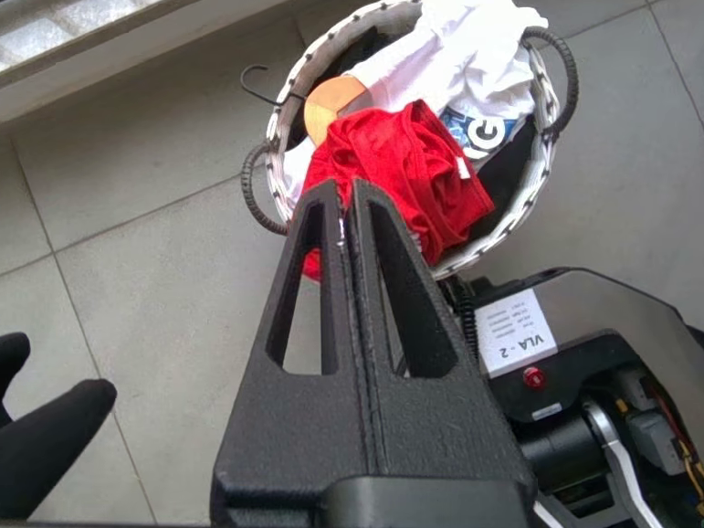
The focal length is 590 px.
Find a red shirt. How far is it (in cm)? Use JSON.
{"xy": [408, 164], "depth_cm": 69.1}
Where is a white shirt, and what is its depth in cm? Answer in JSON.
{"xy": [463, 51], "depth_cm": 75.0}
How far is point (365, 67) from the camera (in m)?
0.785
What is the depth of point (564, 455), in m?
0.872
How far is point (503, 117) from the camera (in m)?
0.759
